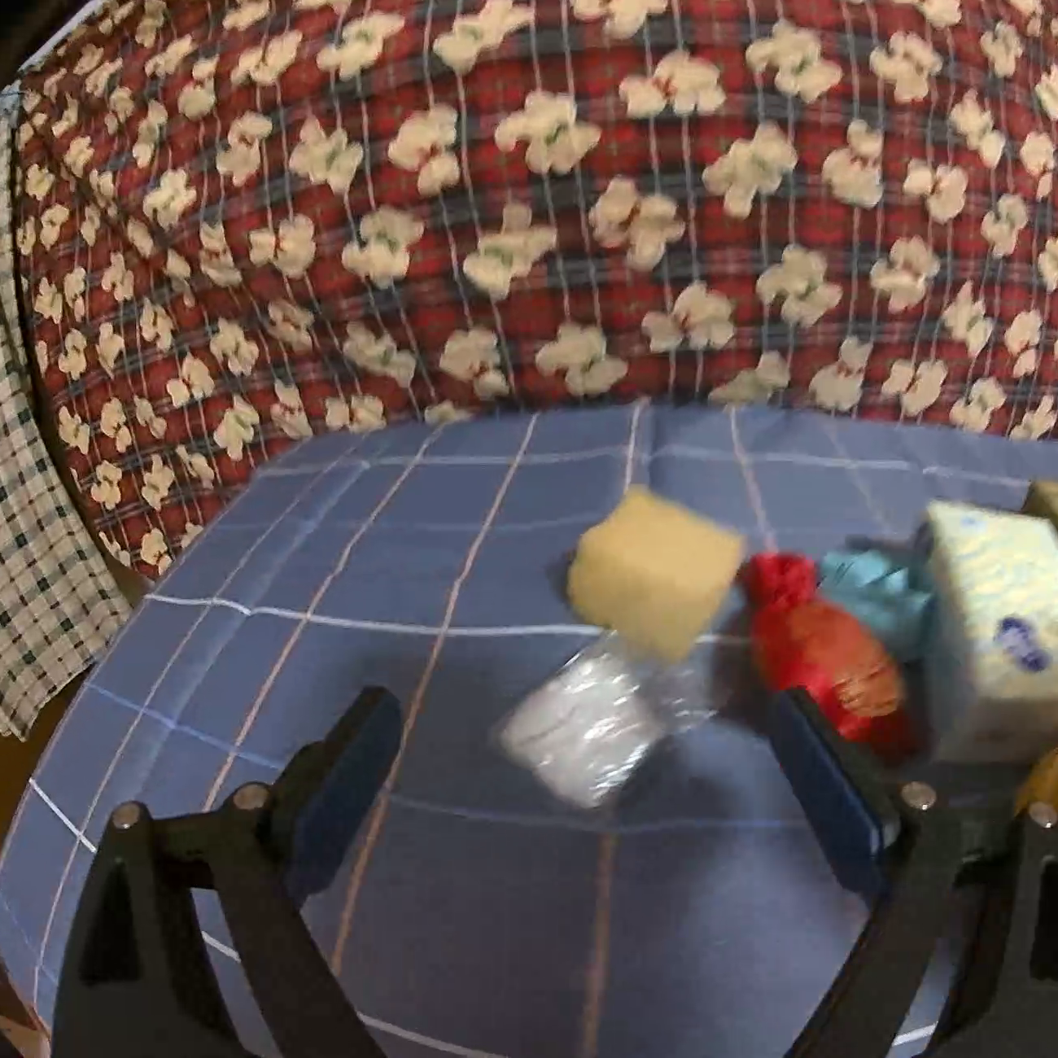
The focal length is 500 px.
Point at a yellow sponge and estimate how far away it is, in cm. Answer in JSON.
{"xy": [653, 570], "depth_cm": 20.4}
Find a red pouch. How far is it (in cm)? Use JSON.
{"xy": [807, 640], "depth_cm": 16.6}
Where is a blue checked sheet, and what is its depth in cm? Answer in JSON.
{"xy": [486, 920], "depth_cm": 13.3}
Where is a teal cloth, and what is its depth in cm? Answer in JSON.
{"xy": [884, 589], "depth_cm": 21.0}
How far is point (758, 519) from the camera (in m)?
0.300
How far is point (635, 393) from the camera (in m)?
0.428
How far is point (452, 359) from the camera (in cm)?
41.3
